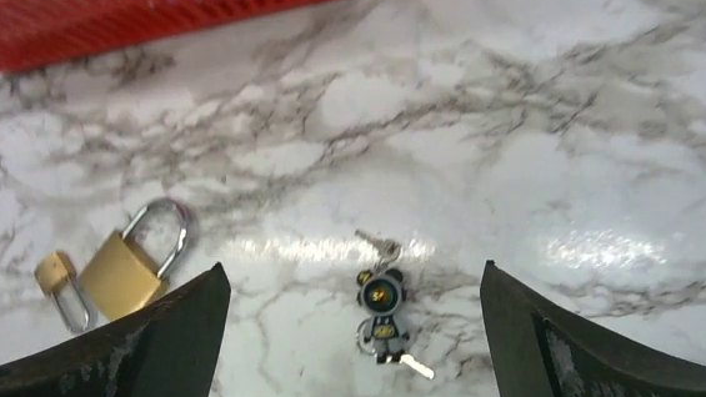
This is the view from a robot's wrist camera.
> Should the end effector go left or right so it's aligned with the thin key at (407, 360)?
Right.
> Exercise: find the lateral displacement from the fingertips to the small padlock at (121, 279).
Left by 18.4 cm.
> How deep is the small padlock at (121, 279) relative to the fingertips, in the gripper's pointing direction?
12.1 cm.
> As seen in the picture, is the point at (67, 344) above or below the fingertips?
Below.
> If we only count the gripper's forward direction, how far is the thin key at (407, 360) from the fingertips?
4.9 cm.
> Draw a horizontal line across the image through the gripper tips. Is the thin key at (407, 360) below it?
Yes.
